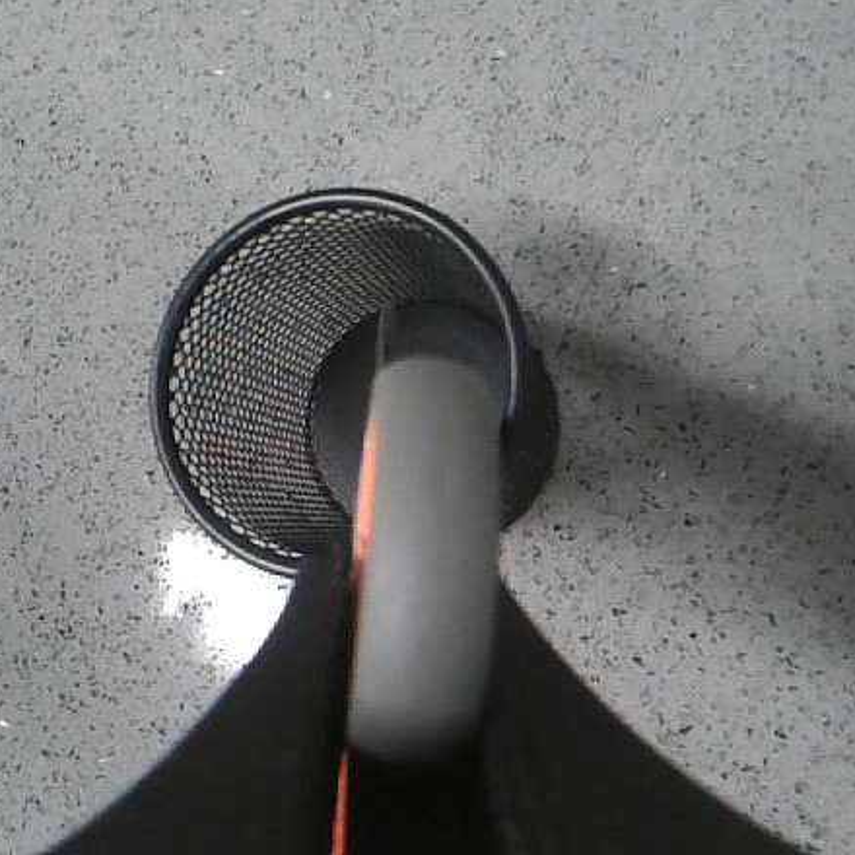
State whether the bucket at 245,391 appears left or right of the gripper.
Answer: Looks like left.
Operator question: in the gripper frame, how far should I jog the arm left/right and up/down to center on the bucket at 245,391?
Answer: Go 4.0 centimeters left and 2.6 centimeters down.
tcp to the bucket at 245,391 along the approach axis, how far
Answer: Around 14.3 centimeters forward.
